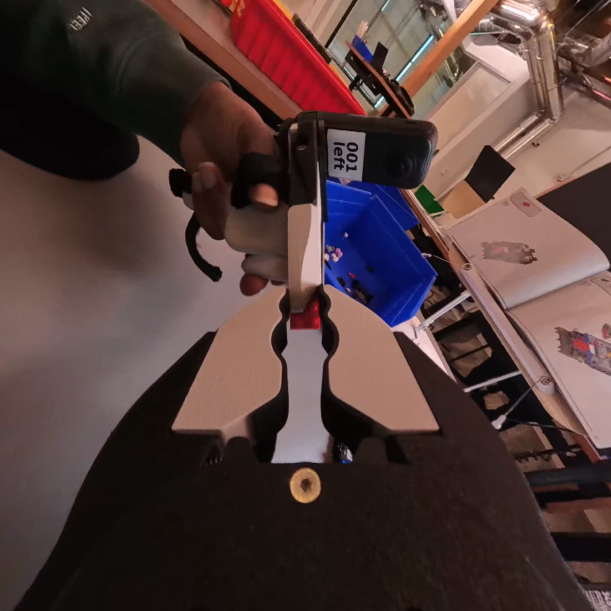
As far as I can tell, the open picture booklet at <529, 251> is 37.8 centimeters from the camera.
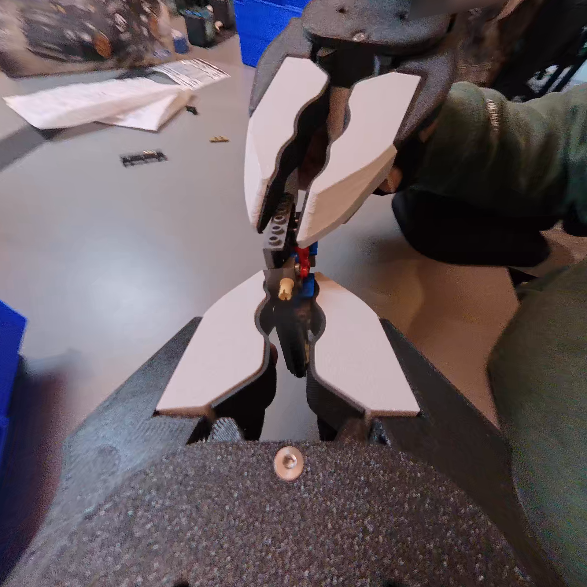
As far as I can tell, the dark green sleeve at <495, 149> is 22.4 centimeters from the camera.
